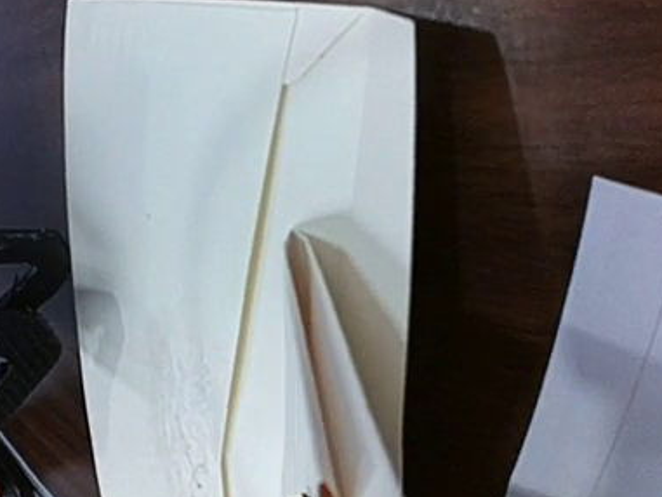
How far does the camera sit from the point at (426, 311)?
94 mm
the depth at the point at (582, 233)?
74 mm
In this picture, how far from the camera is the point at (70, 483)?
258 mm
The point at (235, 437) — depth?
136 mm
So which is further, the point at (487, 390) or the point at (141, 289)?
the point at (141, 289)
